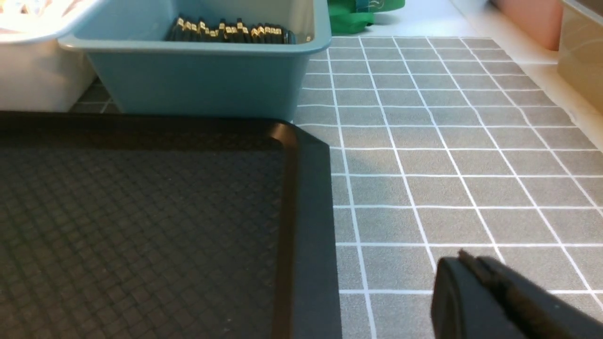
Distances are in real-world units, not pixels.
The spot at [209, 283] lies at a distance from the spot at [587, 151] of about 35.8 centimeters.
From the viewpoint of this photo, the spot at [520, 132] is 42.2 centimeters away.
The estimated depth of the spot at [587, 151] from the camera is 39.9 centimeters.
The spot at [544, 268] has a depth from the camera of 28.9 centimeters.
